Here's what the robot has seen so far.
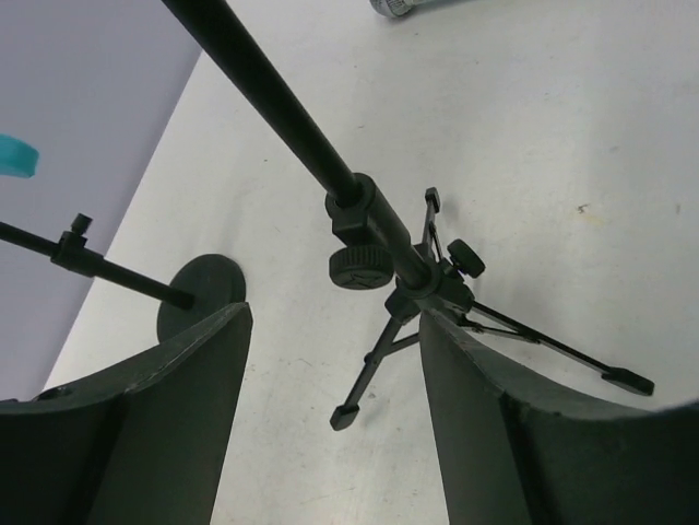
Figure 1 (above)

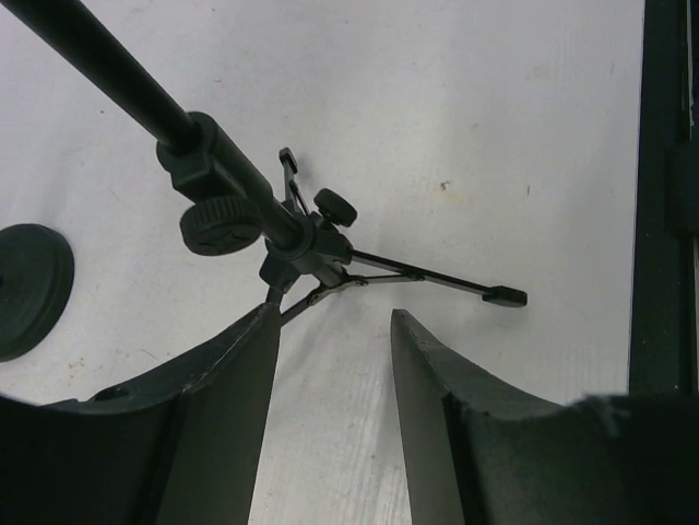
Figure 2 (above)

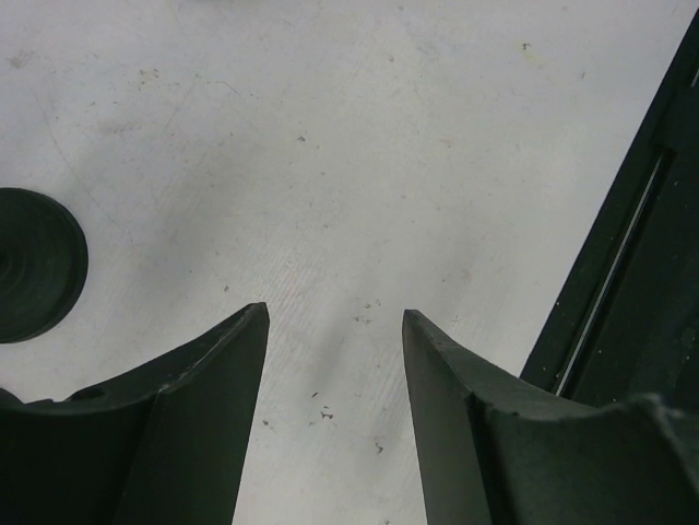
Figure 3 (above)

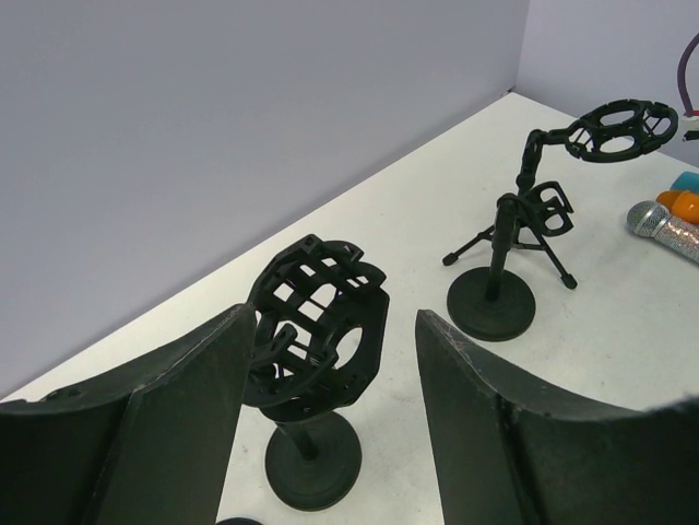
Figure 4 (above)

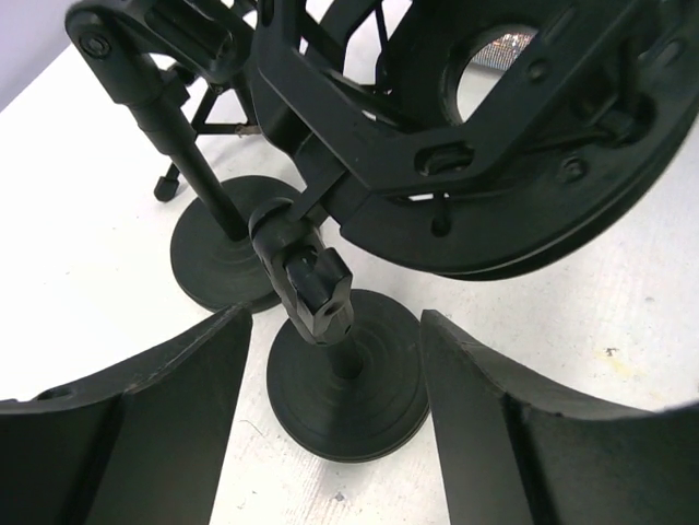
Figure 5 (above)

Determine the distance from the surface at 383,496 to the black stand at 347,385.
About 0.066 m, straight-line.
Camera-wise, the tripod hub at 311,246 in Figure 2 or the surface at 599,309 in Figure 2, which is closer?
That's the tripod hub at 311,246 in Figure 2.
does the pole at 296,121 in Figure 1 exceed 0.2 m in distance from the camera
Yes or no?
No
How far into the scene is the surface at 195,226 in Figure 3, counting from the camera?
Approximately 0.312 m.
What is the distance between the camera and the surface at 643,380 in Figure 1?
Approximately 0.223 m.
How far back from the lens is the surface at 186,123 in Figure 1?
Depth: 0.630 m.
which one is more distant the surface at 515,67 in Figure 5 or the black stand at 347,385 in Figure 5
It would be the black stand at 347,385 in Figure 5.
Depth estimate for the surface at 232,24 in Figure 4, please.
That's 0.502 m.
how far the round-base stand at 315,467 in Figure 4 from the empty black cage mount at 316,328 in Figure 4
It's about 0.261 m.
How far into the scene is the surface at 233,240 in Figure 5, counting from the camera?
It's 0.316 m away.
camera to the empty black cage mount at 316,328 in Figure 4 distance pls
That's 0.280 m.
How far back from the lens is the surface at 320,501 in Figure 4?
Close to 0.452 m.
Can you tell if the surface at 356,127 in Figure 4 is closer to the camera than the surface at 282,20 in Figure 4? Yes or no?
No
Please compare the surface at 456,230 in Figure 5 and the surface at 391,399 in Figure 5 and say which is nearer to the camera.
The surface at 456,230 in Figure 5 is the nearer one.
